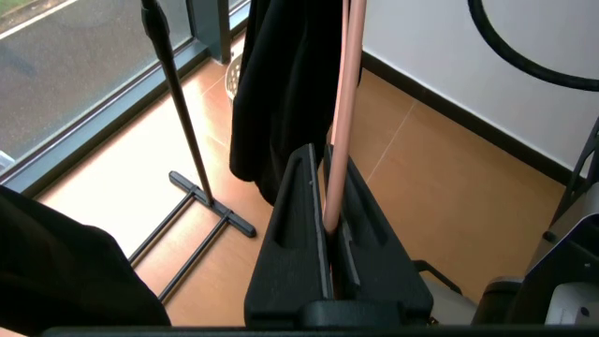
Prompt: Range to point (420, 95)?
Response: 59.9 in

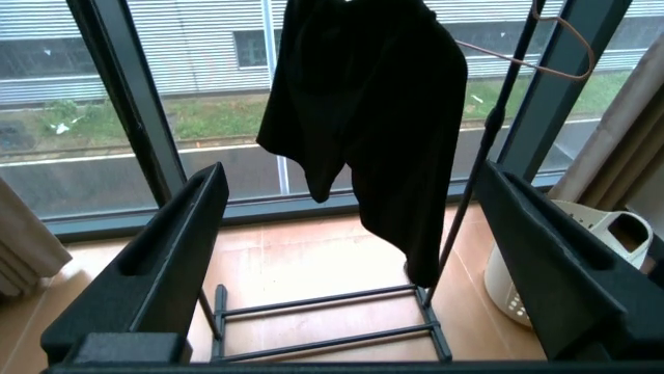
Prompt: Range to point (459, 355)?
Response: 44.7 in

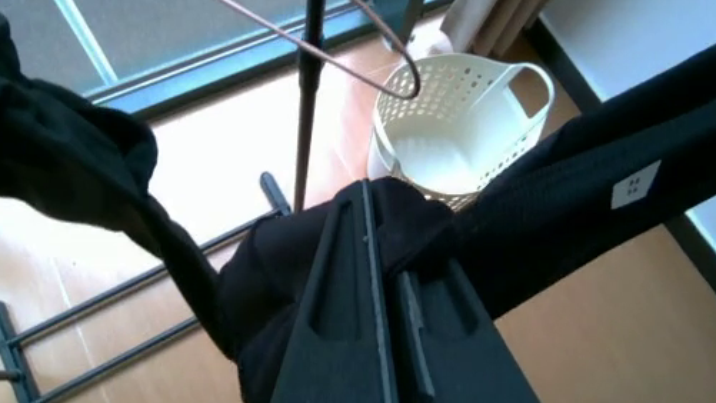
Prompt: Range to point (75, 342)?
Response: 44.2 in

